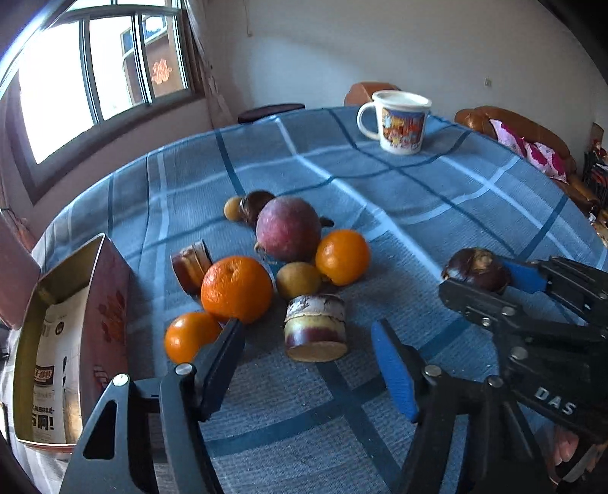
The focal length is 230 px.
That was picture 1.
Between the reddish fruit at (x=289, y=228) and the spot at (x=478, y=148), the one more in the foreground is the reddish fruit at (x=289, y=228).
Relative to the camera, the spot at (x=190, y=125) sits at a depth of 162.8 cm.
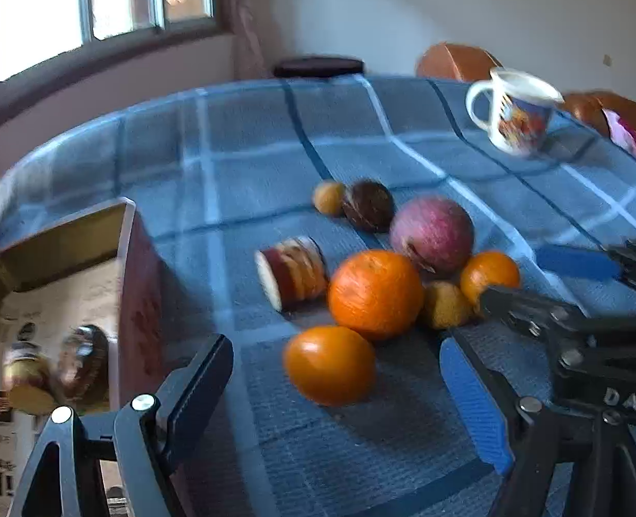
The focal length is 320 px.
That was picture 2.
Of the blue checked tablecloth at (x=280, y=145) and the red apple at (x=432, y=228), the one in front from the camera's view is the red apple.
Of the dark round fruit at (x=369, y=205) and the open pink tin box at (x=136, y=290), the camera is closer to the open pink tin box.
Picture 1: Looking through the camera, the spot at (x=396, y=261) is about 17.5 cm away.
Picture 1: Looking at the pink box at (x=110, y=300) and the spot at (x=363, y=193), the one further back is the spot at (x=363, y=193).
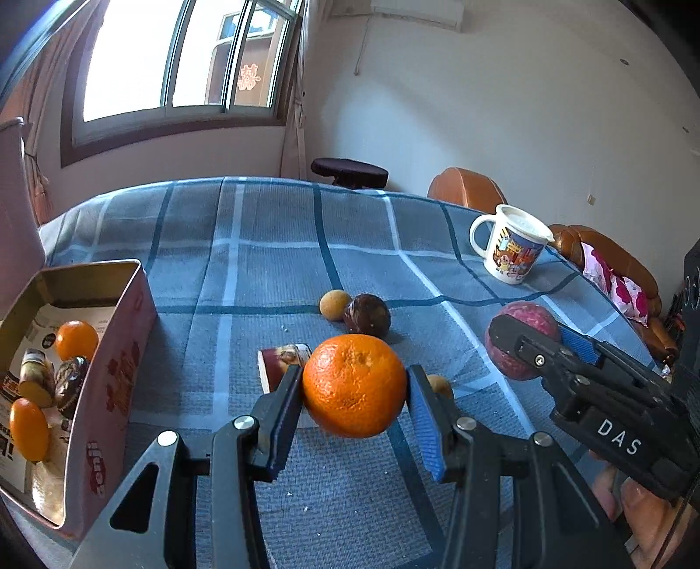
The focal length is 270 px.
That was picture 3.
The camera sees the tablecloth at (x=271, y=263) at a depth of 27.1 cm.
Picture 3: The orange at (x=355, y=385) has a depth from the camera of 9.8 cm.
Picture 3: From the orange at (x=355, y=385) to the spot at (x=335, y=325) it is 12.7 cm.
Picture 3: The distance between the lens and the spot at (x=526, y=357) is 10.8 cm.
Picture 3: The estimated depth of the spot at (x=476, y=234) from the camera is 39.2 cm.
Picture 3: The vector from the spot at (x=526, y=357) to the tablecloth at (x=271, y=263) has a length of 24.3 cm.
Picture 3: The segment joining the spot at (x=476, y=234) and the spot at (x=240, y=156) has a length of 177.6 cm.
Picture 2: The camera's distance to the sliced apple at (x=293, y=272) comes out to 15.9 cm.
